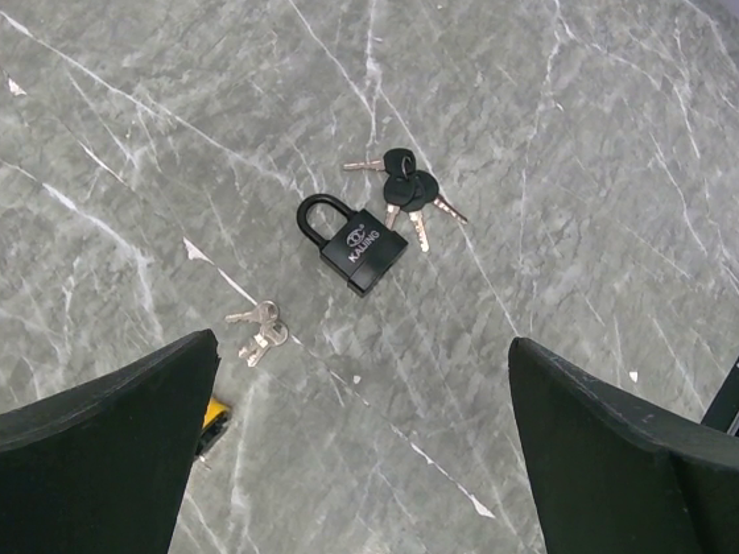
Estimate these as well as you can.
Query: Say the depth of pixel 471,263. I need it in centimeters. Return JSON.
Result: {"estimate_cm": 44.4}
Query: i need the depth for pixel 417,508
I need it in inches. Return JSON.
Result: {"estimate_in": 15.2}
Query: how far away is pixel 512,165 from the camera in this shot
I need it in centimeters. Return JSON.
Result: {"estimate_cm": 47.5}
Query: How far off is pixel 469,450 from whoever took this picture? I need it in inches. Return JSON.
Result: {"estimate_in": 15.9}
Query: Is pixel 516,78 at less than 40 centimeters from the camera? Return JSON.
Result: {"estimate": false}
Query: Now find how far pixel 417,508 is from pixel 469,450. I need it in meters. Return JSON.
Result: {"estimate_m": 0.060}
